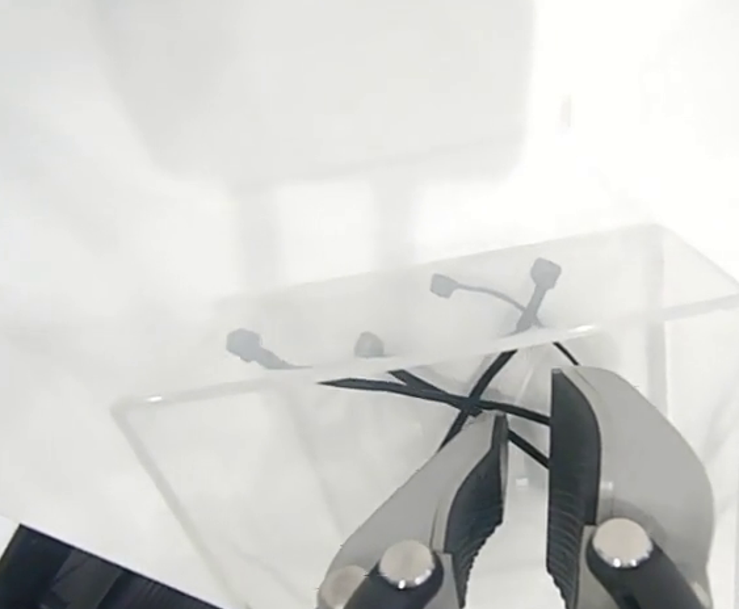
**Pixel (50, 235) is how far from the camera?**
13.5 cm

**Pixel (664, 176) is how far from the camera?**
10.8 cm

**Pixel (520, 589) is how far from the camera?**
14.9 cm

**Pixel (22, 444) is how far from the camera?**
15.4 cm

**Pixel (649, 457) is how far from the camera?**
8.7 cm

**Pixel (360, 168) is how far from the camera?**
12.0 cm

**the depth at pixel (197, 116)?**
12.3 cm

